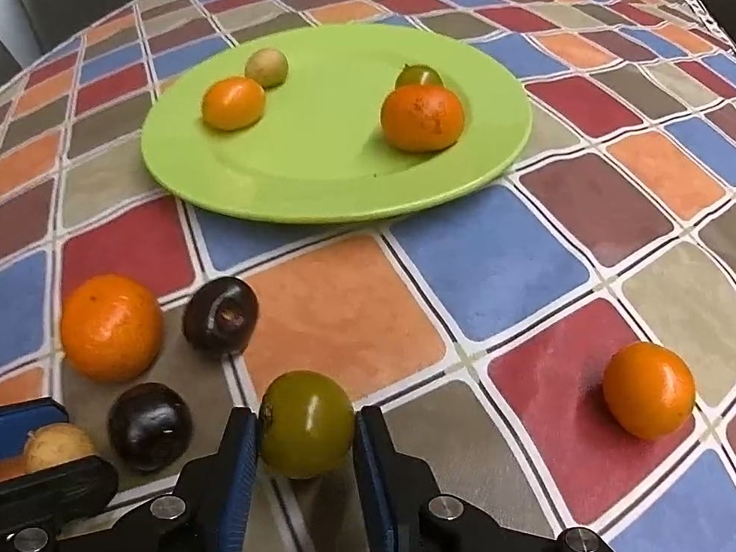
Prompt: I need the width of the green fruit at (x=308, y=420).
Response: 2.4 cm

